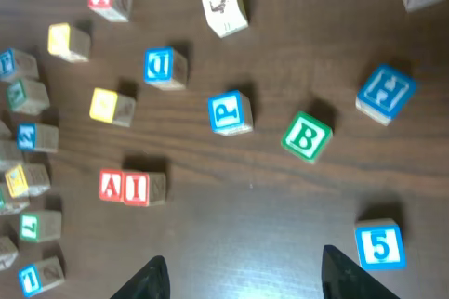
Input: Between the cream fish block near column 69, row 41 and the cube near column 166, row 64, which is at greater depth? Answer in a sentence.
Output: Between the cream fish block near column 69, row 41 and the cube near column 166, row 64, the greater distance from the camera belongs to the cream fish block.
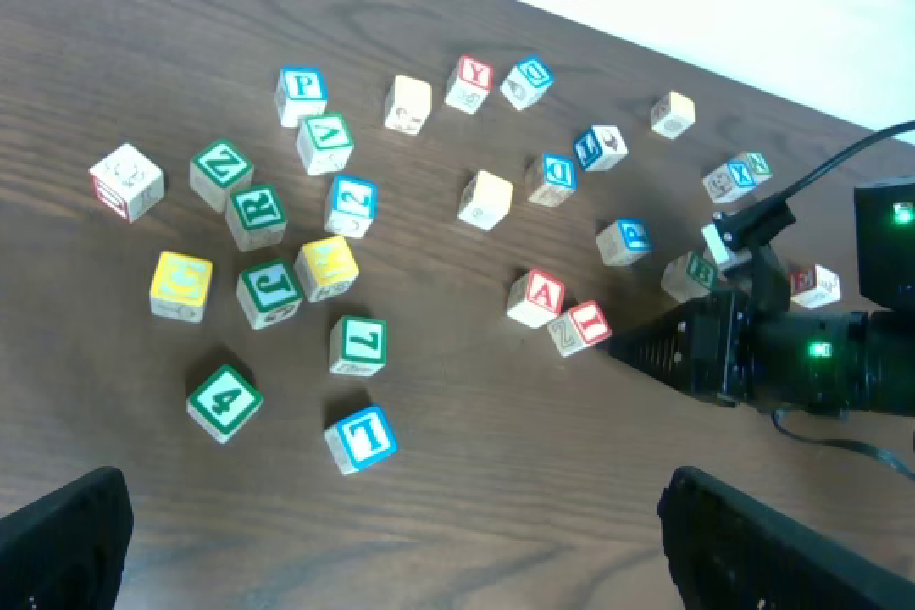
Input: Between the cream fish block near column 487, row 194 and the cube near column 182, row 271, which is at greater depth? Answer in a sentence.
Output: Between the cream fish block near column 487, row 194 and the cube near column 182, row 271, the greater distance from the camera belongs to the cream fish block.
